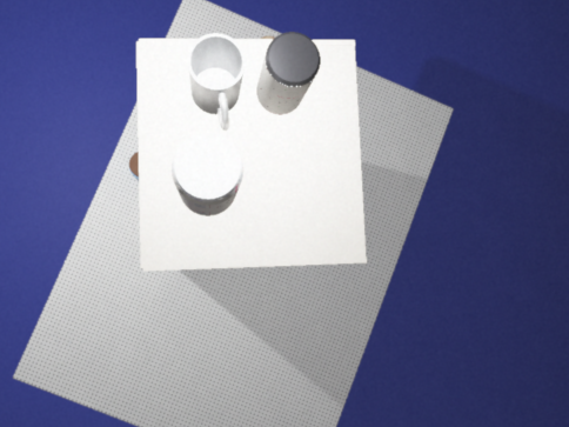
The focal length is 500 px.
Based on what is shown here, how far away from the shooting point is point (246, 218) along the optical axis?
2.240ft

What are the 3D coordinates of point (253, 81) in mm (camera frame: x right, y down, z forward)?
(-44, -184, 703)

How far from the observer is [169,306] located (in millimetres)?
1244

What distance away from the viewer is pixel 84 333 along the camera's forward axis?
120.7 centimetres

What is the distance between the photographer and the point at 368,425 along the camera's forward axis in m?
2.21

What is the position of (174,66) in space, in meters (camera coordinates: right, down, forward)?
(-0.152, -0.203, 0.688)

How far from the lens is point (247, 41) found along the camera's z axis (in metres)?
0.71

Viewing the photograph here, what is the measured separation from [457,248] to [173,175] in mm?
2038

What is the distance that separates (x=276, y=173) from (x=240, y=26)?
2.595ft

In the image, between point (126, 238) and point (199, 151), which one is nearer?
point (199, 151)

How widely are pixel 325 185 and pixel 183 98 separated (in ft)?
0.75

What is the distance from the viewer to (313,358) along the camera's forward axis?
4.216ft

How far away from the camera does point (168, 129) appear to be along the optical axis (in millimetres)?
678

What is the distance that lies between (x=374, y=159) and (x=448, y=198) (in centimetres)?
113.3

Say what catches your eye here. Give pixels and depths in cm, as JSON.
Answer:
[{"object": "can", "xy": [287, 72], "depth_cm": 58.4}, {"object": "mug", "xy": [216, 71], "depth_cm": 69.2}, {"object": "jar", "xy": [207, 173], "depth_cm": 52.7}]

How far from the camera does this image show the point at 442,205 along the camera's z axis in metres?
2.36

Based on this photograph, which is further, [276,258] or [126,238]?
[126,238]
